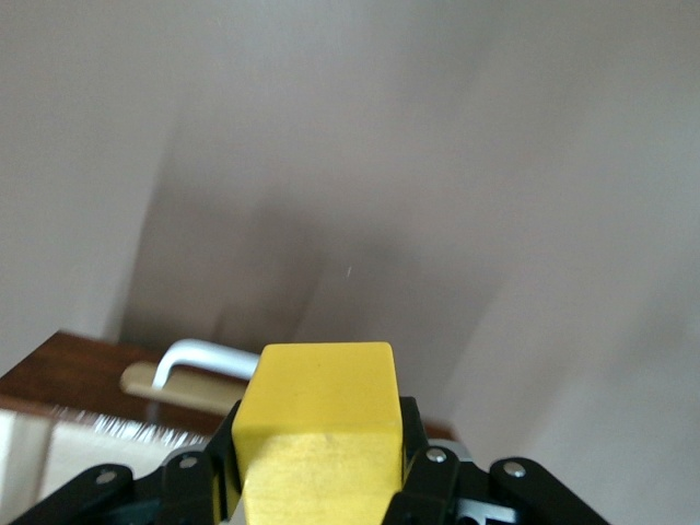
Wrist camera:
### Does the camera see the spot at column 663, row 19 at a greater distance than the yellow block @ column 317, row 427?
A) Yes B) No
A)

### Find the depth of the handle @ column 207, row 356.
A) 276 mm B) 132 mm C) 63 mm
A)

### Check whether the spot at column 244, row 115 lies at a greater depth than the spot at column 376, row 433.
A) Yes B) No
A)

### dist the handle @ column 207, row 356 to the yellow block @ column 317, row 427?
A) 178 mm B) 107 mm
A)

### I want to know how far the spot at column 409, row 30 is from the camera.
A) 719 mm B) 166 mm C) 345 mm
C)

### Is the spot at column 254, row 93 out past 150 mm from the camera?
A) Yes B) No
A)

